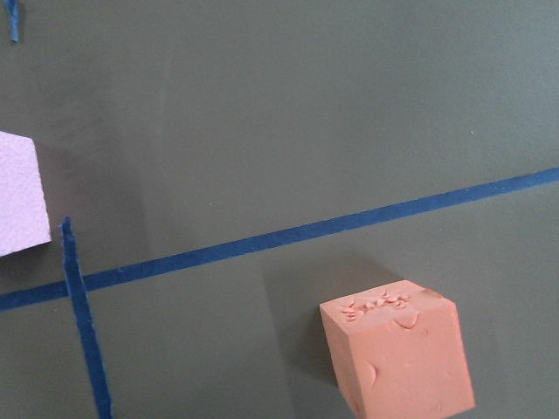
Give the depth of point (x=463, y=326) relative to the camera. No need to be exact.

282 mm

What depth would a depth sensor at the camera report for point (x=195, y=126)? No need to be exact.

249 mm

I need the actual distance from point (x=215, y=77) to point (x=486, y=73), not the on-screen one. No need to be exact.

185 mm

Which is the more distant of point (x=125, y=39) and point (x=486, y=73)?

point (x=486, y=73)

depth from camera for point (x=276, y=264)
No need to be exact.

260 mm

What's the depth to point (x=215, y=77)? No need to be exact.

250 mm

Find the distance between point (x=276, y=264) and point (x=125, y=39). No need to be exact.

164 mm

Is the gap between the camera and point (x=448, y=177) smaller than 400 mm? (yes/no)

yes

